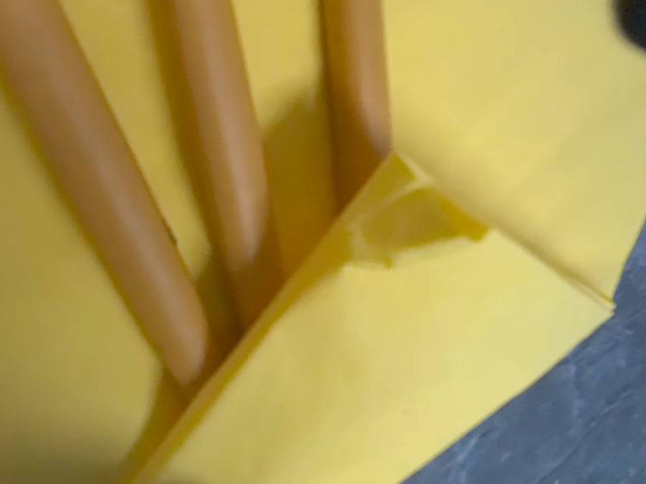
Prompt: Can you tell how far the point at (x=272, y=158) is from the camera in mm? Just the number.
Response: 80

Prompt: For this image, determine the depth of the point at (x=516, y=118). Report lengths in mm. Just the number.
Response: 112

Prompt: Could you estimate how far the point at (x=123, y=115) is from the camera in mm? Just the number.
Response: 64

Prompt: Give the depth of the point at (x=140, y=285) relative to the camera. Report lengths in mm. Just the number.
Response: 69

Prompt: How far does the camera sit from the point at (x=586, y=457) in mm? Just the number.
Response: 190

Prompt: The point at (x=150, y=367) — depth in mm? Just the number.
Response: 76

